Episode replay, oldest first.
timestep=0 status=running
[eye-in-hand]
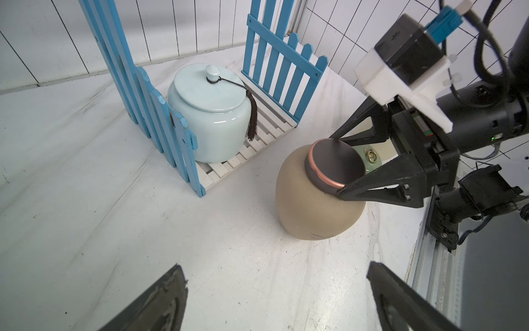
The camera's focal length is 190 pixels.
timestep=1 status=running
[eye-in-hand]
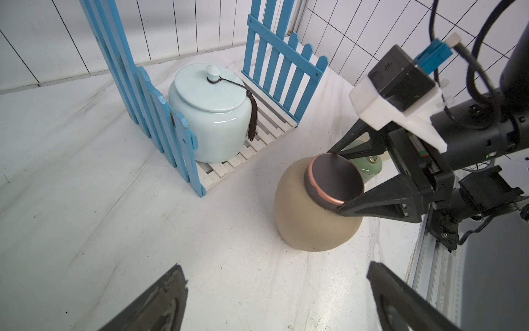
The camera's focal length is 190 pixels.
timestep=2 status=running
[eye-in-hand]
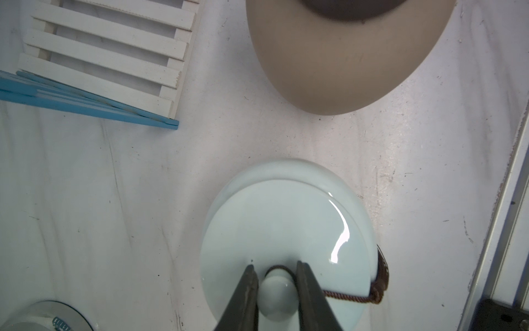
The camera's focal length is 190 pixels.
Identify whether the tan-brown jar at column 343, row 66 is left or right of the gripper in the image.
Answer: right
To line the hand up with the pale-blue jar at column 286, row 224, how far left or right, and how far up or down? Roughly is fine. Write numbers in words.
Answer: one centimetre right, two centimetres up
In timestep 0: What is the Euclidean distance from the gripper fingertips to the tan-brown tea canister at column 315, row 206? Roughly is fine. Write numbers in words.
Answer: twelve centimetres
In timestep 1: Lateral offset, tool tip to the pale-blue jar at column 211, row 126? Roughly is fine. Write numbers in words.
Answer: eight centimetres left
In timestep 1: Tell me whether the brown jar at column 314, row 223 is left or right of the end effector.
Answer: right
